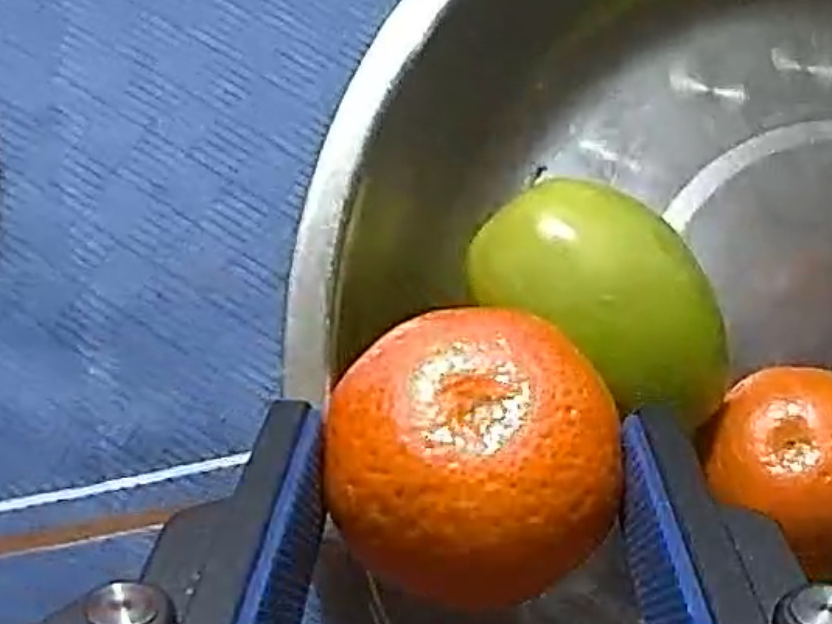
Of the right or left border of the picture, which does the steel bowl seen at (734, 24) sit nearer to?
Answer:
Right.
After flipping this image so left swaps with right, is the steel bowl seen at (734, 24) on the left or right?
Answer:
Left.
